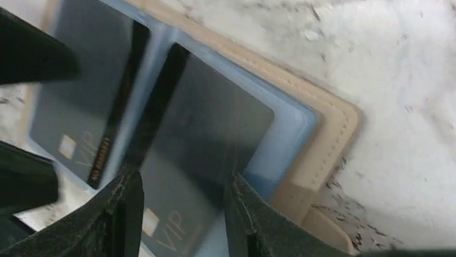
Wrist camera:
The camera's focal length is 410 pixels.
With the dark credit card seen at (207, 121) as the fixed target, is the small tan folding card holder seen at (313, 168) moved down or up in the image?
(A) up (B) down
A
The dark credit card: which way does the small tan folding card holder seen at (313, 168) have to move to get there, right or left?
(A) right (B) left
B
